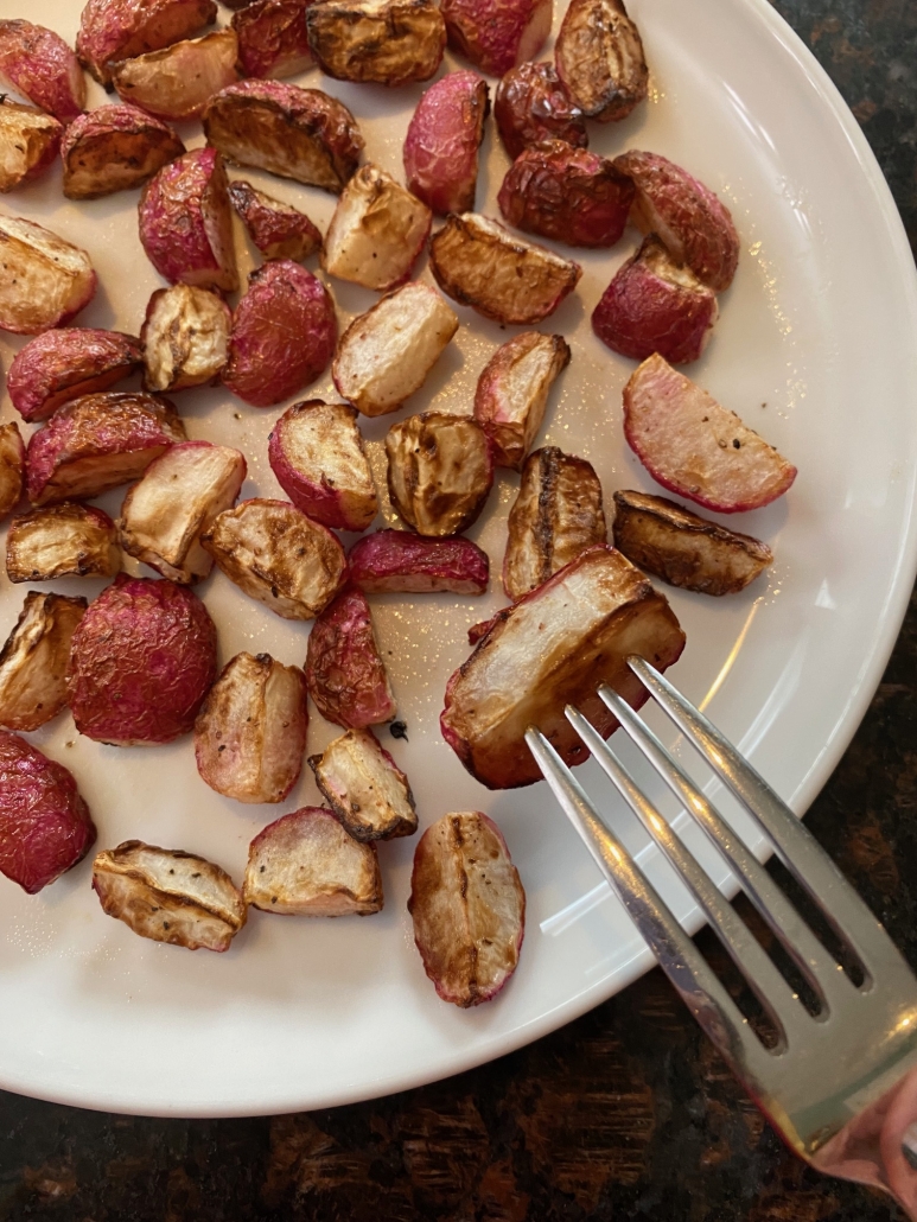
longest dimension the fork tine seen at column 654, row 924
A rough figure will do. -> About 49 mm, I think.
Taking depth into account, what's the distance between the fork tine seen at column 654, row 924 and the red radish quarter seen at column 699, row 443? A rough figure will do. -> Roughly 73 mm in a straight line.
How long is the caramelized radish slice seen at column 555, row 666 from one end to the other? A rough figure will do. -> Roughly 33 mm at its longest.
